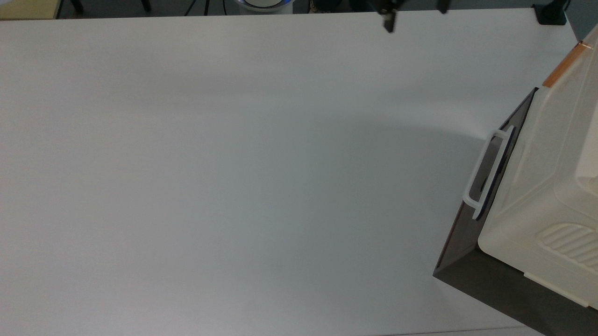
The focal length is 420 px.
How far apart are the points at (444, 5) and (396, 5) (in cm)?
9.7
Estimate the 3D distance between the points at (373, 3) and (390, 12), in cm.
2.7
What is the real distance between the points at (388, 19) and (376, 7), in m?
0.032
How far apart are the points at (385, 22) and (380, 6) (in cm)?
4.3
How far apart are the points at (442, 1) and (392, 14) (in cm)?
9.2
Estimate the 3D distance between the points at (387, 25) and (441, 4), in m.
0.098
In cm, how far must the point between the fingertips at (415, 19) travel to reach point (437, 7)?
4.3
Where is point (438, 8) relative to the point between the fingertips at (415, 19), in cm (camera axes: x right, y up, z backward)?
3.9, 1.9, -0.5
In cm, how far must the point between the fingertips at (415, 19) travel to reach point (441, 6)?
4.4
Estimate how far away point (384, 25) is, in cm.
62.4
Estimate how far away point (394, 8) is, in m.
0.591
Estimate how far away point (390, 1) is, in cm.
59.5
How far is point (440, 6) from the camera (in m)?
0.644
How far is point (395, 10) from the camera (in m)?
0.595
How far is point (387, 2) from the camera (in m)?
0.576
